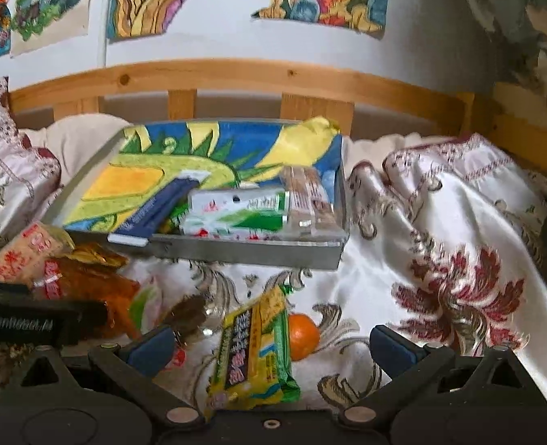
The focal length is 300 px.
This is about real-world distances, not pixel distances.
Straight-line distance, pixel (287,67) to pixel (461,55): 35.3 centimeters.
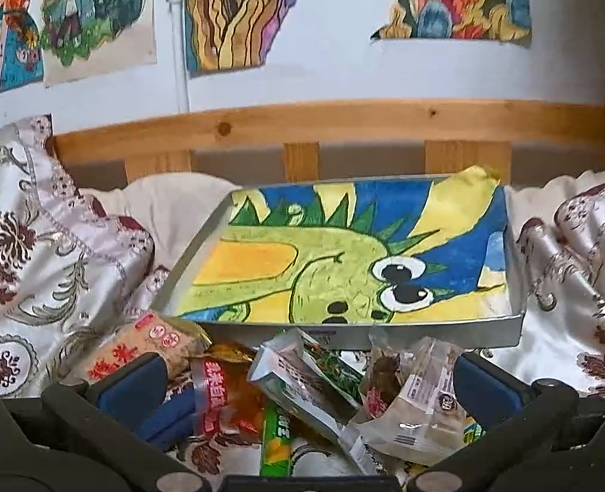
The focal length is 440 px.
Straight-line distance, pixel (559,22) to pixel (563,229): 34.7 centimeters.
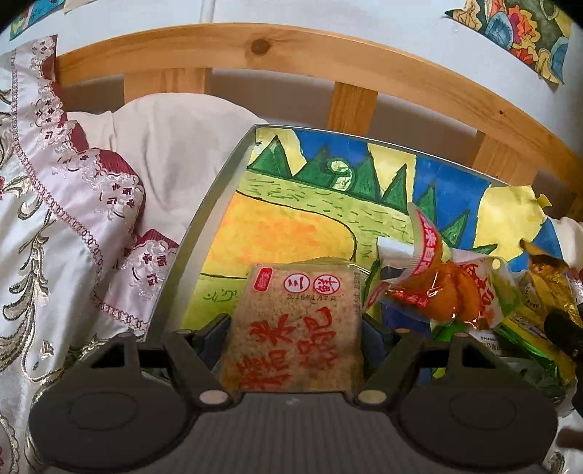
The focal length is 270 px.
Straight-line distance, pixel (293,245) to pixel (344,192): 7.7 centimeters.
